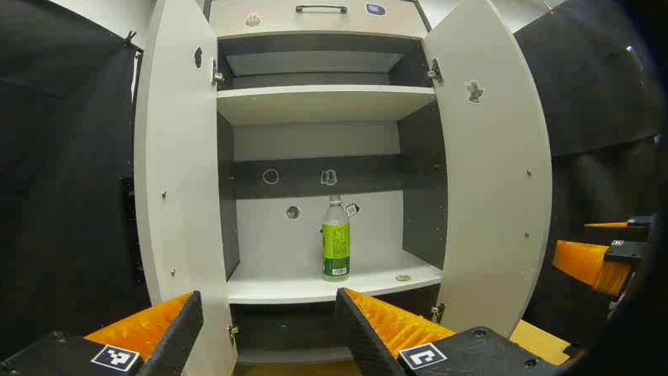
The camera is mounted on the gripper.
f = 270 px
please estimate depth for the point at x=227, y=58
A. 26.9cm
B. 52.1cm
B
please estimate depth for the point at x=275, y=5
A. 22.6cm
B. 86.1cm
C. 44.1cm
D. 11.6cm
C
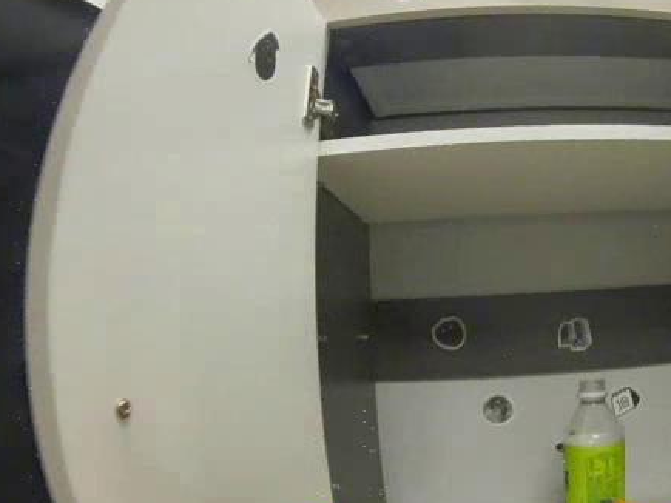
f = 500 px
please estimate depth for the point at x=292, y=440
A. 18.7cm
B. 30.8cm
B
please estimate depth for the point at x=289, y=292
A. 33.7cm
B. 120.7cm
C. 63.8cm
A
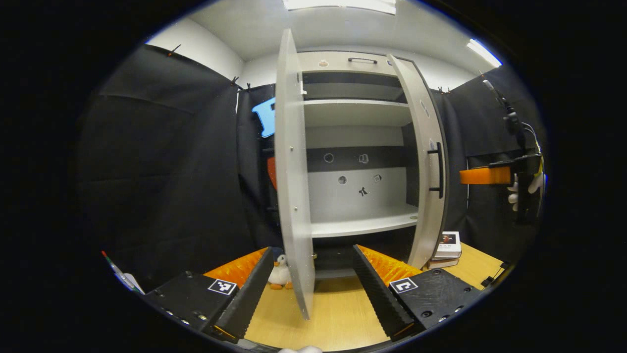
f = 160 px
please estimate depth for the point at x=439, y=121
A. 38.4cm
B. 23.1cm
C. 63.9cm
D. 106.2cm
A
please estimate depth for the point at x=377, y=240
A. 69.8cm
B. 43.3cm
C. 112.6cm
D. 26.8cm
A
